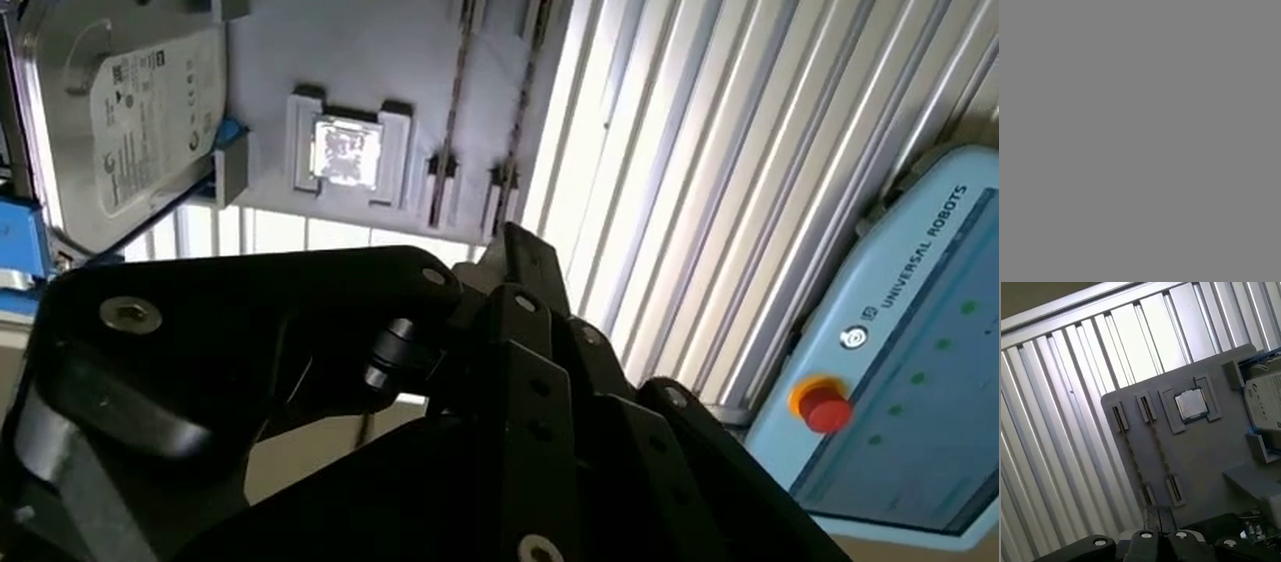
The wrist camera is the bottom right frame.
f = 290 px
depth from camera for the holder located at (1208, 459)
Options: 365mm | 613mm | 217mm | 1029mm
365mm
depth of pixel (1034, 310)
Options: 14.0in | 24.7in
14.0in
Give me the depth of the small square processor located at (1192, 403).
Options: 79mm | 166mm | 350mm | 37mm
350mm
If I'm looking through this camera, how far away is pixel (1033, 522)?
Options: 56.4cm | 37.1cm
37.1cm
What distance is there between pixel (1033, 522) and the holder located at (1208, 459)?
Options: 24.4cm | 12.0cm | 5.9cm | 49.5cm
24.4cm
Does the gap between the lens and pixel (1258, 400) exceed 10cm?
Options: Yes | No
Yes
